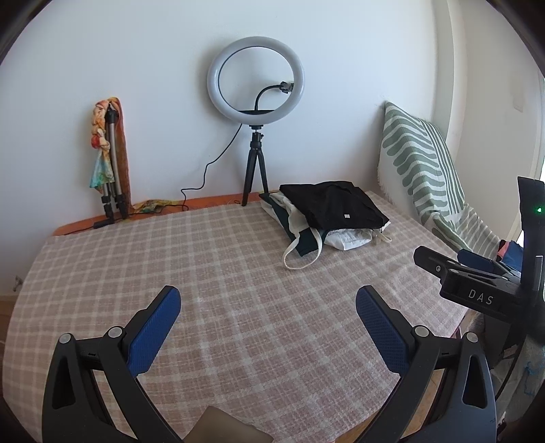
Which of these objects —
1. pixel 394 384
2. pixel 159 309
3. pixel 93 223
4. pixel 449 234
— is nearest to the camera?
pixel 159 309

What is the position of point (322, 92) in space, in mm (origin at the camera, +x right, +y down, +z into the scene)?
(175, -439, 578)

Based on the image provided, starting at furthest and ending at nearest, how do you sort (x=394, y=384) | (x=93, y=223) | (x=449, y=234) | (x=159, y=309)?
1. (x=449, y=234)
2. (x=93, y=223)
3. (x=394, y=384)
4. (x=159, y=309)

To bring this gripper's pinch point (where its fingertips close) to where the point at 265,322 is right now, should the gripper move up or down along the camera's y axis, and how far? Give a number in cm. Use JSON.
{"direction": "down", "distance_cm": 10.3}

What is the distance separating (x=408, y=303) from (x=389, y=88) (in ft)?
2.79

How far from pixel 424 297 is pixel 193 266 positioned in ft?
1.50

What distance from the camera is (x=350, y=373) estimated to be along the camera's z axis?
20.7 cm

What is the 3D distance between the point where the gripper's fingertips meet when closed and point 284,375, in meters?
0.17

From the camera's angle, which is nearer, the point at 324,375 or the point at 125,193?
the point at 324,375

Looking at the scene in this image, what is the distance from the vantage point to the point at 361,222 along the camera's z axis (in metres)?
0.45

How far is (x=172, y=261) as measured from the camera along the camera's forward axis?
369mm

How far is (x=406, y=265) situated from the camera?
0.40 m

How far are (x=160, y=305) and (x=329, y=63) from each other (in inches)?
30.18

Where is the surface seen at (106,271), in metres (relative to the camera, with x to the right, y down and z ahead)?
(-0.322, 0.089, 0.317)

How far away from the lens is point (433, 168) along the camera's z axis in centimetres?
67.5

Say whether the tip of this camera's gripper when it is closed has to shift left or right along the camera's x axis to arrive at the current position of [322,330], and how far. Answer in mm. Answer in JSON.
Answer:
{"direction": "right", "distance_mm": 76}

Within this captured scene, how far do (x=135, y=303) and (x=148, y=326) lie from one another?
281mm

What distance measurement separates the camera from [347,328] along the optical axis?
0.27m

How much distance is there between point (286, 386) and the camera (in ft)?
0.64

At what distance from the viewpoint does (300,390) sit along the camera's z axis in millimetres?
192

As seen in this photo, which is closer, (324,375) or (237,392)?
(237,392)

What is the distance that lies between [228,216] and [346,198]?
301mm

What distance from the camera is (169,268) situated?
13.89 inches

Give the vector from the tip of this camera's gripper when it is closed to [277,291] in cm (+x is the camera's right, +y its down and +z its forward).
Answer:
(1.4, 7.1, 19.9)

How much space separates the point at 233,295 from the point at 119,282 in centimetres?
21.7

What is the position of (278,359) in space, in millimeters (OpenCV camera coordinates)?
(12, 169, 229)
